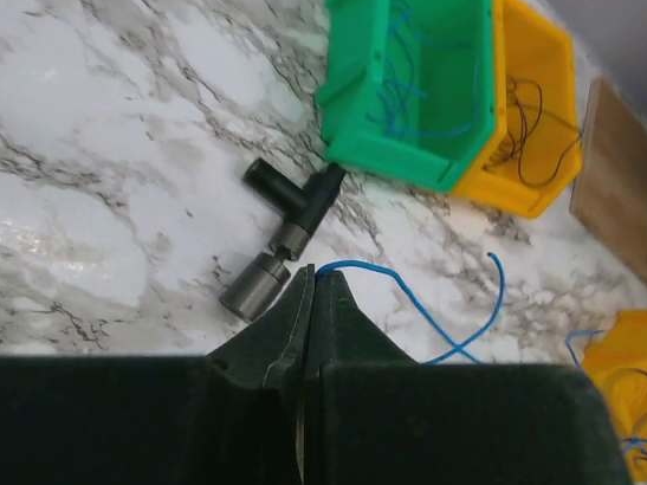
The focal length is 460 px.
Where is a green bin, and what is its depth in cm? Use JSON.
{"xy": [405, 98], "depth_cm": 41.9}
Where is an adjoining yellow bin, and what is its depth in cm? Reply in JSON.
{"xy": [531, 47], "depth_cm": 45.6}
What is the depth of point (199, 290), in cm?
29.0
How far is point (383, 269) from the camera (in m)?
0.37
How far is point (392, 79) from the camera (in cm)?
41.3
